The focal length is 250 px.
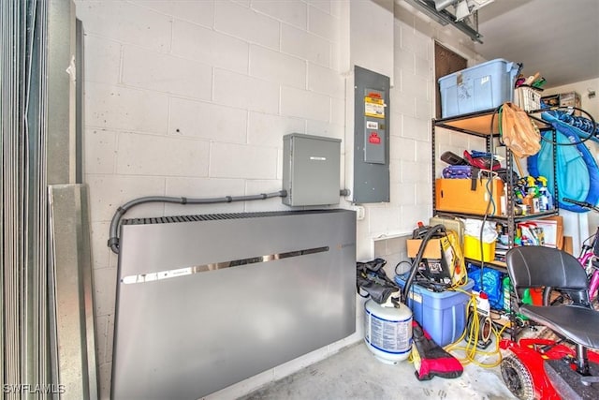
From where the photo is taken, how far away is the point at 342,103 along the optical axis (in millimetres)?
1883

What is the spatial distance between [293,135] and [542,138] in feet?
8.66

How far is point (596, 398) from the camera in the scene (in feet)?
3.73

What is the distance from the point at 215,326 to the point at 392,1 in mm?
2710

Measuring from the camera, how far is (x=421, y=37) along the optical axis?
244cm

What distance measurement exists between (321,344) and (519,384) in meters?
1.15

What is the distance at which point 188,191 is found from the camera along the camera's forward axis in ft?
4.25

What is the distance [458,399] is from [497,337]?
0.90 metres

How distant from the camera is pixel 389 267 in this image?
2271mm

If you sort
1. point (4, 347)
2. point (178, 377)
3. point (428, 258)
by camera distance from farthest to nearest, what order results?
point (428, 258) > point (178, 377) > point (4, 347)

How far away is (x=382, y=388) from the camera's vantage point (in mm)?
1521

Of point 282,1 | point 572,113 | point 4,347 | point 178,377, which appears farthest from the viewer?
point 572,113

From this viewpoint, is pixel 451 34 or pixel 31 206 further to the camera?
pixel 451 34

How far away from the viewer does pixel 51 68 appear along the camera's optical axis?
90 centimetres

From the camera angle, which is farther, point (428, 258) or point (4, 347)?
point (428, 258)

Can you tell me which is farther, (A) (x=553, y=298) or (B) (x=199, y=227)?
(A) (x=553, y=298)

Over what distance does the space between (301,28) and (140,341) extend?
6.47ft

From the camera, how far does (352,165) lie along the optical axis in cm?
186

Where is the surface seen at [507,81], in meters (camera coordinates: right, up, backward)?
(1.79, 1.02, -2.15)

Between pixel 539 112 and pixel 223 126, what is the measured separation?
2.83 metres

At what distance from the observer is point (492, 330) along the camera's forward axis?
209 cm

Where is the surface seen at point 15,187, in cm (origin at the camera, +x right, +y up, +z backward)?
(-97, 4, -85)

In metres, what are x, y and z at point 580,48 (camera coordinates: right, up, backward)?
(3.31, 1.79, -2.94)
